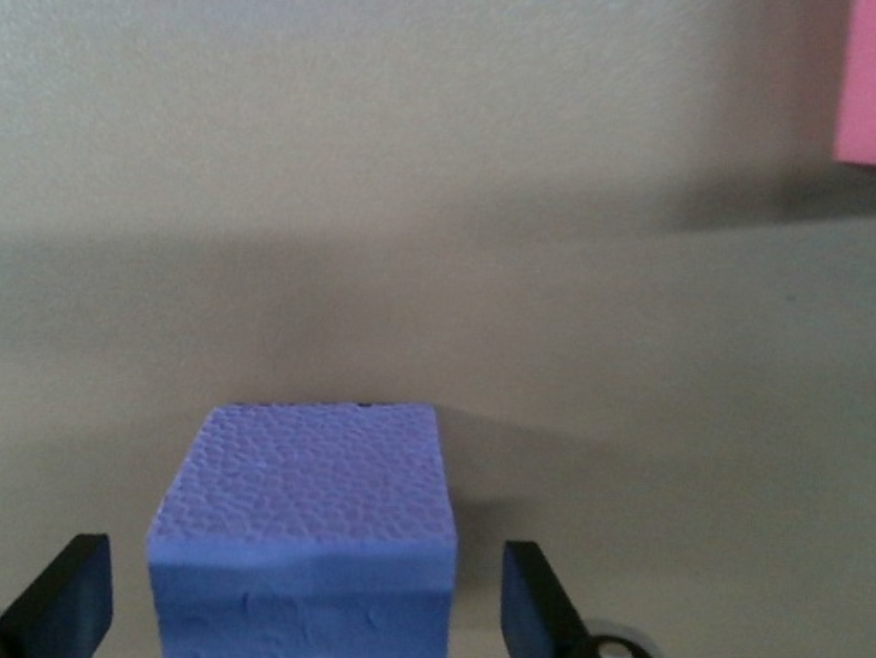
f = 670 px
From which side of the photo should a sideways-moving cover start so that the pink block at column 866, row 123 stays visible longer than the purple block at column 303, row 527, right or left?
Left
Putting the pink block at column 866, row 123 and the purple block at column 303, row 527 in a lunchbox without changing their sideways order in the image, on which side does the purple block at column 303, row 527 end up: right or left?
Left
